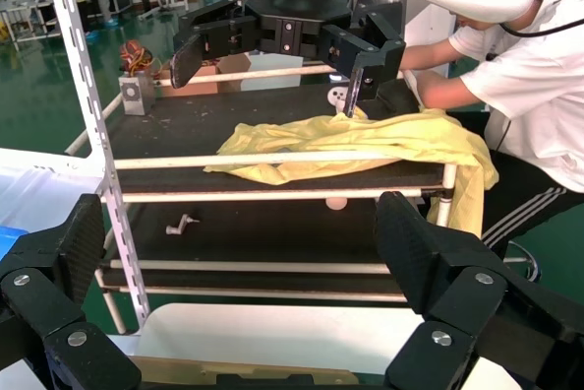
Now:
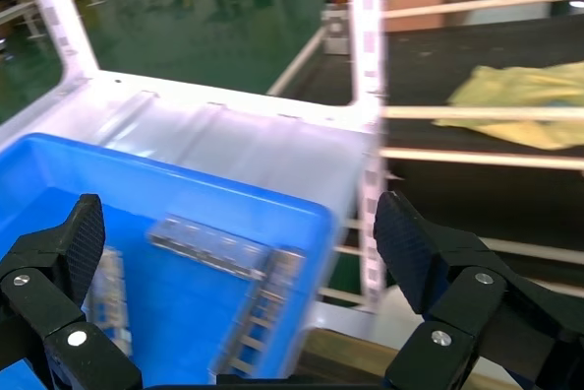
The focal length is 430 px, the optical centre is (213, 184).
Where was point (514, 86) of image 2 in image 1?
[258, 138]
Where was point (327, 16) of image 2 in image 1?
[123, 82]
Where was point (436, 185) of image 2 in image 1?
[225, 223]
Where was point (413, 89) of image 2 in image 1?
[192, 143]
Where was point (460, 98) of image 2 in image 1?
[223, 149]
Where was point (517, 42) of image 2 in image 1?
[269, 105]
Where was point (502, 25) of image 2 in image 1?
[261, 91]
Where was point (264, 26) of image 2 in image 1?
hidden
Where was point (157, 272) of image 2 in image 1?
out of view
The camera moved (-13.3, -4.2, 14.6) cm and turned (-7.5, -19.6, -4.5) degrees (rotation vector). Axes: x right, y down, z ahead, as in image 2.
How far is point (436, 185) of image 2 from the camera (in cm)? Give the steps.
In image 1: (225, 223)
Lens distortion: small
With the camera's turn undone = (225, 223) rotated by (7.5, 19.6, 4.5) degrees = (378, 174)
Disparity in x = 378 - 436 = -58 px
Pixels from centre = 378 - 213 = 165 px
Depth = (focal length * move right - pixels from centre * move ahead) / disparity = (430 * (-13.3) - 165 * 14.6) / (-58) = (-5719 - 2409) / (-58) = -8128 / (-58) = 140.1 cm
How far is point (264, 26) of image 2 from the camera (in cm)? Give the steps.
In image 1: hidden, so can't triangulate
Estimated depth: about 395.9 cm
